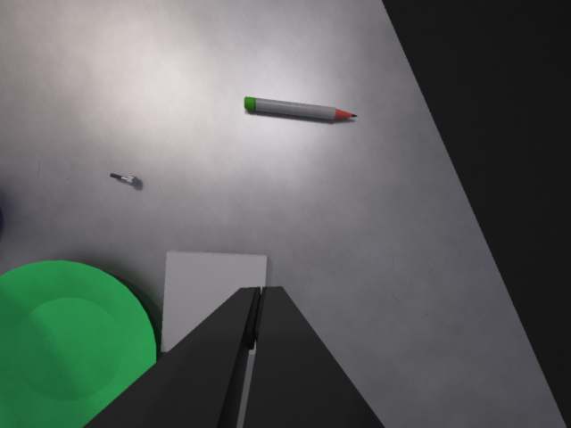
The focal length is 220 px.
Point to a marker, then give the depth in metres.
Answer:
(294, 108), 0.212 metres

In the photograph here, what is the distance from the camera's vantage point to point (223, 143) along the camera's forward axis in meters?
0.219

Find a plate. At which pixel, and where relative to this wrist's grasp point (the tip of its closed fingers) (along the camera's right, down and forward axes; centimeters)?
[67,343], offset (-19.8, 9.0, 11.8)

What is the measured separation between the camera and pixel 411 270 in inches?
9.04

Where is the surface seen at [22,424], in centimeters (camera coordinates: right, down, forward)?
(-23.8, 19.1, 20.0)

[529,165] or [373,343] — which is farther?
[529,165]

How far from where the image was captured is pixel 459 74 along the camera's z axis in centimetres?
94.7

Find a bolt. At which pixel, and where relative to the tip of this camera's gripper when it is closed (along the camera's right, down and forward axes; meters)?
(129, 180), offset (-0.136, -0.064, 0.115)

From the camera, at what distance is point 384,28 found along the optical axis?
0.226 metres

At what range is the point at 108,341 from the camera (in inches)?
8.31

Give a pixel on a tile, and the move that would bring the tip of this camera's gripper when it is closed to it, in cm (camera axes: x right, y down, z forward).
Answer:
(203, 288), offset (-6.8, 3.8, 12.0)

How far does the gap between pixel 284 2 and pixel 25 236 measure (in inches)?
13.43

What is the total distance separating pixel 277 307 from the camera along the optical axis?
0.240 ft

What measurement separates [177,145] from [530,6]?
5.331ft

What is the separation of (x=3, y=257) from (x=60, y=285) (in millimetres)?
67

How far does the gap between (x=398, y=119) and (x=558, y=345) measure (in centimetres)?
149.6

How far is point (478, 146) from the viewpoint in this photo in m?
0.954

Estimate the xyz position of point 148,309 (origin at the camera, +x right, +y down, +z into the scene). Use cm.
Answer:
(-13.5, 9.4, 21.7)

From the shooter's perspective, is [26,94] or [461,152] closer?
[26,94]

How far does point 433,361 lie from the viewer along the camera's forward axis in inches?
9.11
